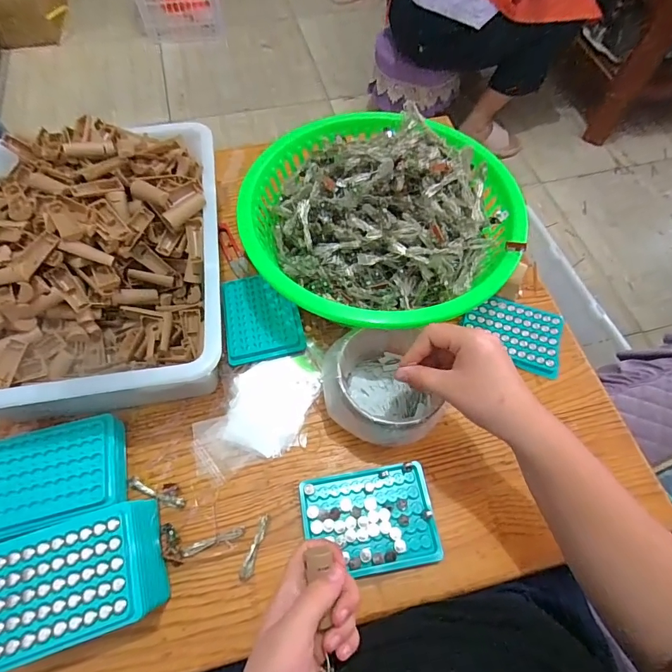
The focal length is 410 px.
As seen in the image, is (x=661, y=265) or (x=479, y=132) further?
(x=479, y=132)

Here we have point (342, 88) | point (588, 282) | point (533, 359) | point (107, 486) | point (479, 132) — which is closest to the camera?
point (107, 486)

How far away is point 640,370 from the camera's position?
647 millimetres

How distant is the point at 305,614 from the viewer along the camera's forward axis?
274 mm

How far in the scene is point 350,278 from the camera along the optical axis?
489 millimetres

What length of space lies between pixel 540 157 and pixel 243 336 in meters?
1.416

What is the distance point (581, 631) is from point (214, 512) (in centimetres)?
35.6

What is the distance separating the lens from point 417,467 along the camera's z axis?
44.0 centimetres

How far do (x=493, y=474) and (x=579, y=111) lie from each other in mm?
1583

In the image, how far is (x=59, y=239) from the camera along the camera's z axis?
41.7 centimetres

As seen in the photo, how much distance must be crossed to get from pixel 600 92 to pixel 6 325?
1.785 metres

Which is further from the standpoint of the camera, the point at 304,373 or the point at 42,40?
the point at 42,40

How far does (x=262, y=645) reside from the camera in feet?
0.887

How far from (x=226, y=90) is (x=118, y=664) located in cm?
171.0

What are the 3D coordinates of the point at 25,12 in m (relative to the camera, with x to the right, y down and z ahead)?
(-1.298, -1.351, 1.730)

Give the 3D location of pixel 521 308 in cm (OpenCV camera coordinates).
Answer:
(24.2, -3.6, 54.1)

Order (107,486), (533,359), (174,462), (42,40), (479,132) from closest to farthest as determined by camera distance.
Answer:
(107,486), (174,462), (533,359), (479,132), (42,40)

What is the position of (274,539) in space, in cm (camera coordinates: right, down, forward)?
(-6.1, 20.4, 41.5)

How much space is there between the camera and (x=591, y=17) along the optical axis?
1.176 m

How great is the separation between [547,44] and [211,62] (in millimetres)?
1209

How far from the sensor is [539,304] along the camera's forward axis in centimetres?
56.3

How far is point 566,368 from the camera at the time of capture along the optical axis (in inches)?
20.07

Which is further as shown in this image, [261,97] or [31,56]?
[31,56]
